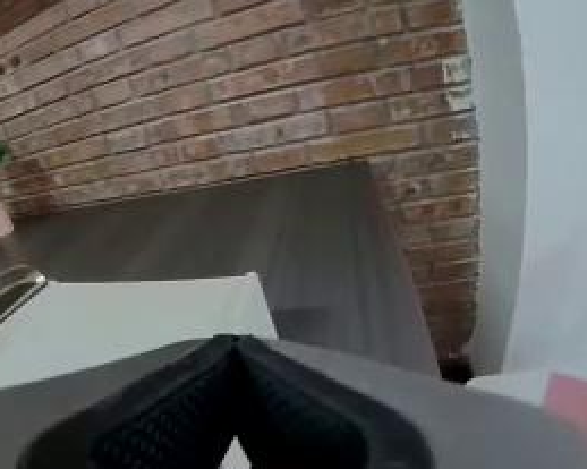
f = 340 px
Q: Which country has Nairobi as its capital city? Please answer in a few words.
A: Kenya
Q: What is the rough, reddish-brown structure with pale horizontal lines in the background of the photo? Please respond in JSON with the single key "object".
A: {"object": "brick wall"}
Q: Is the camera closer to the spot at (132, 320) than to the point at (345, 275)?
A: Yes.
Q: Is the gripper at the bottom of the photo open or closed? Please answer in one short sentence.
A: The gripper appears to be closed, as the tips of its fingers meet.
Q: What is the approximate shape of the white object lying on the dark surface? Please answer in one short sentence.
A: The white object is approximately rectangular.
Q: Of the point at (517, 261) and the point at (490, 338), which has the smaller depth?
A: The point at (517, 261).
